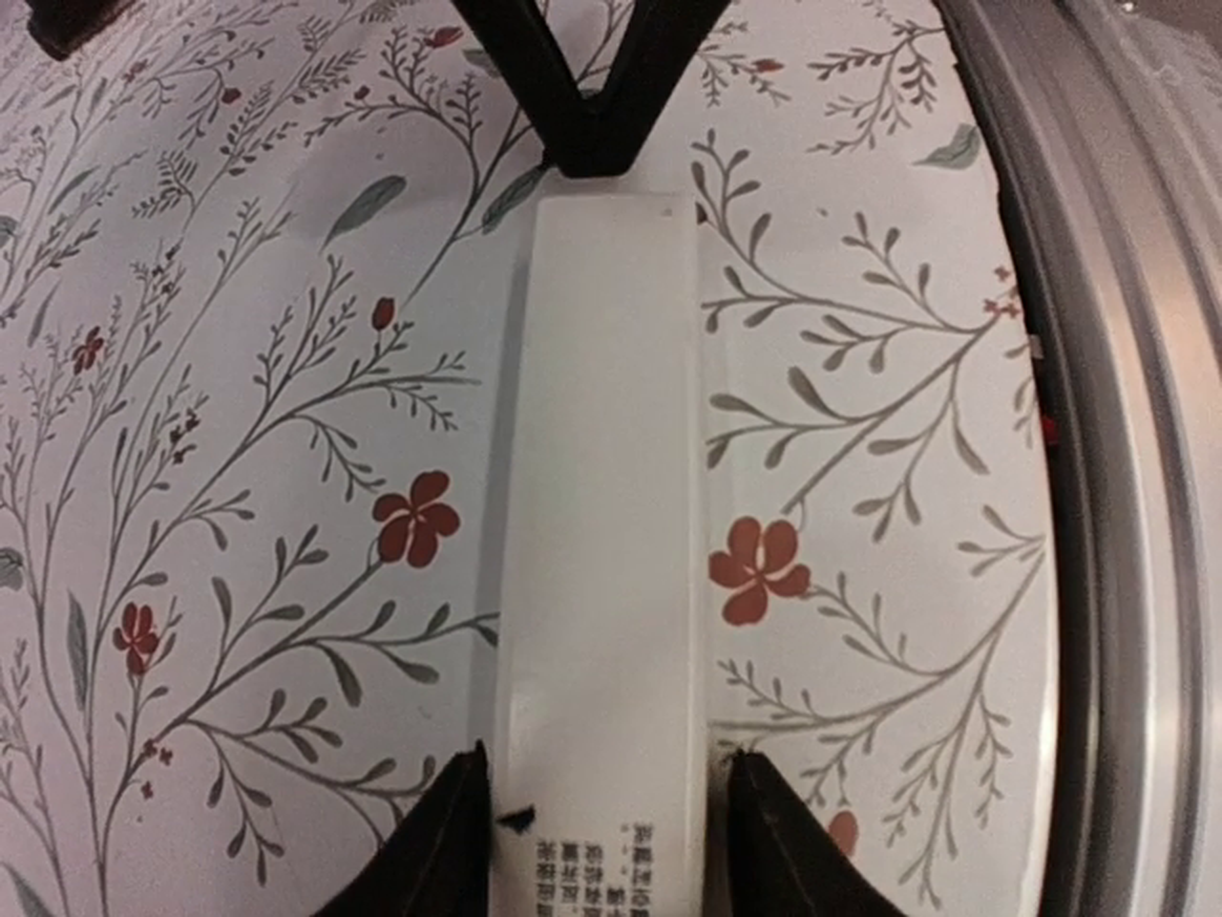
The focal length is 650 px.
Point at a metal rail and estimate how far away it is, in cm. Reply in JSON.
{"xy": [1127, 478], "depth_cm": 10.7}
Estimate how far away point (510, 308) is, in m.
0.132
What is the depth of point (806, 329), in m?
0.124
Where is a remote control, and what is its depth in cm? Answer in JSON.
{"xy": [610, 497], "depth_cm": 8.9}
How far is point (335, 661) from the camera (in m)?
0.110
